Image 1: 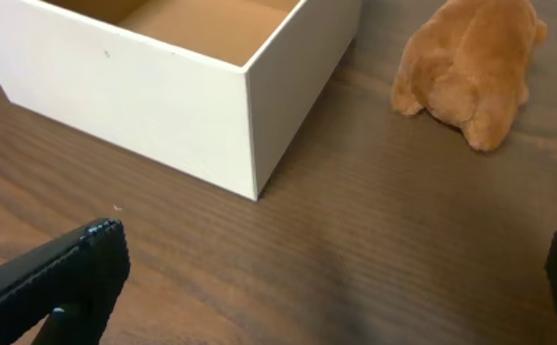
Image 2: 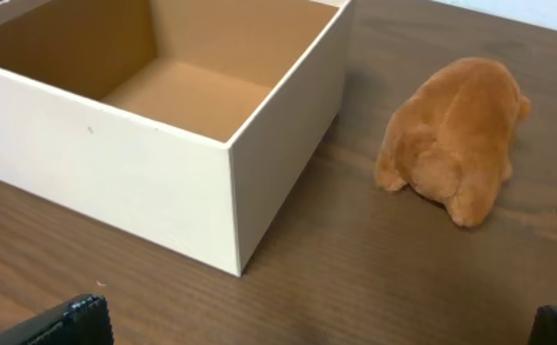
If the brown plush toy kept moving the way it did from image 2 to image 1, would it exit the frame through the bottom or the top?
the top

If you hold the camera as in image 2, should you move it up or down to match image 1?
down

